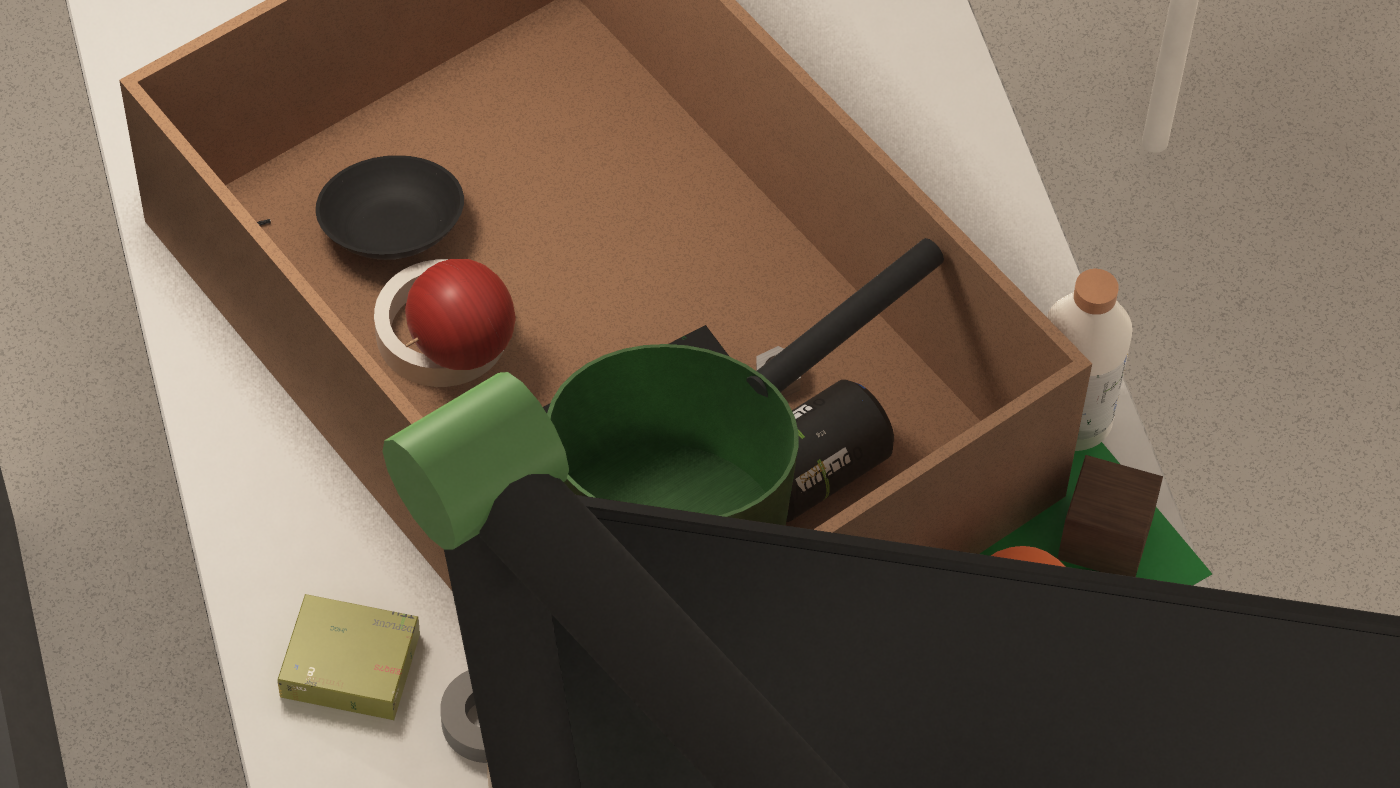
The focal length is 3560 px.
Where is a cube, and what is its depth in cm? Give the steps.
Pixel: (1109, 517)
Edges: (1069, 506), (1149, 528)
Apparent size = sqrt((1149 - 1069)^2 + (528 - 506)^2) = 83 px
True size ≈ 5.8 cm
Depth = focal length * true size / apparent size = 3560 * 5.8 / 83 = 248.8 cm
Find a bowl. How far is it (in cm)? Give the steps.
Pixel: (390, 206)
Edges: (316, 216), (463, 198)
Apparent size = sqrt((463 - 316)^2 + (216 - 198)^2) = 148 px
True size ≈ 11.0 cm
Depth = focal length * true size / apparent size = 3560 * 11.0 / 148 = 264.6 cm
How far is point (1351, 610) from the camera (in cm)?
194.0
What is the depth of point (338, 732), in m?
2.45
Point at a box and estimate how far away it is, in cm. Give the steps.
Pixel: (349, 657)
Edges: (289, 645), (408, 668)
Apparent size = sqrt((408 - 289)^2 + (668 - 645)^2) = 121 px
True size ≈ 8.4 cm
Depth = focal length * true size / apparent size = 3560 * 8.4 / 121 = 247.1 cm
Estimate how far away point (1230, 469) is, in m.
3.58
